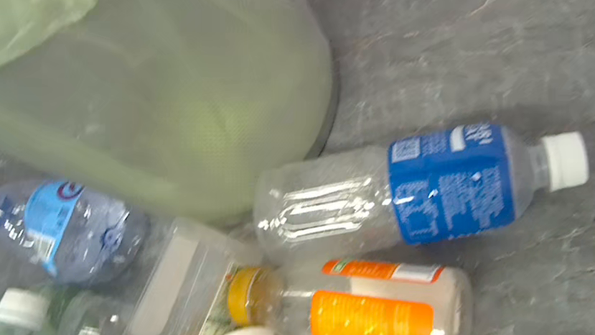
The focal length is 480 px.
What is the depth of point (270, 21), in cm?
31.1
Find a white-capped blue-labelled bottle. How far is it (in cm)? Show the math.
Location: (448, 185)
Endpoints: (256, 226), (586, 154)
Size in the image = sqrt((586 - 256)**2 + (226 - 154)**2) = 338 px
Real size ~ 21.0 cm
Depth = focal length * real size / size in the image = 480 * 21.0 / 338 = 29.8 cm
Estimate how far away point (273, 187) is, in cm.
33.2
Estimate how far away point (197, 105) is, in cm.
29.3
